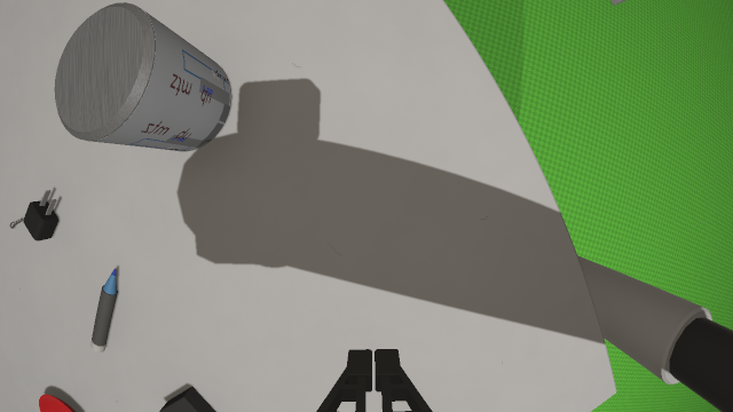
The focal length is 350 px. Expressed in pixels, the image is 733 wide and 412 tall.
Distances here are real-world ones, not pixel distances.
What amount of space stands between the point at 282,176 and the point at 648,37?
4.686ft

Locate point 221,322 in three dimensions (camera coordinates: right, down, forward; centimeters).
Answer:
(-11.5, 9.2, 25.0)

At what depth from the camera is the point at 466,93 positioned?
23.5 centimetres

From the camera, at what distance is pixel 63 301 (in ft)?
0.83

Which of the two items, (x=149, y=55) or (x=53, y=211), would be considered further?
(x=53, y=211)

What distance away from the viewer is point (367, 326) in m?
0.25

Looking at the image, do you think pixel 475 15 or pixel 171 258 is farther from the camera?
pixel 475 15

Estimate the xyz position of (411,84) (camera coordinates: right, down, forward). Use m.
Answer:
(0.032, -0.086, 0.235)

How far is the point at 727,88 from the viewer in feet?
2.96

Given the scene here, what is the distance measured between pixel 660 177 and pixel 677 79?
416mm

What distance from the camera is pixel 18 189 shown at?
0.24 metres

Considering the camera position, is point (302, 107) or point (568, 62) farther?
point (568, 62)

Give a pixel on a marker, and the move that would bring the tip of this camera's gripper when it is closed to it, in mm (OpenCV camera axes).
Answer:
[104, 314], offset (-232, 38, 114)

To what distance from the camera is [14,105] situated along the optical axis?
0.771 ft

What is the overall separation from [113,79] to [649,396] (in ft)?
6.10

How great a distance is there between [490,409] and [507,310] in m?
0.10

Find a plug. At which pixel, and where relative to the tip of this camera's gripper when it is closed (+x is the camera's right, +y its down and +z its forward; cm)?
(41, 218), offset (-29.8, -4.6, 9.8)

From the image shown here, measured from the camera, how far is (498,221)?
9.56 inches

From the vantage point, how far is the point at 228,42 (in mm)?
233

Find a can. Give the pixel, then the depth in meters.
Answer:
(139,84), 0.129 meters
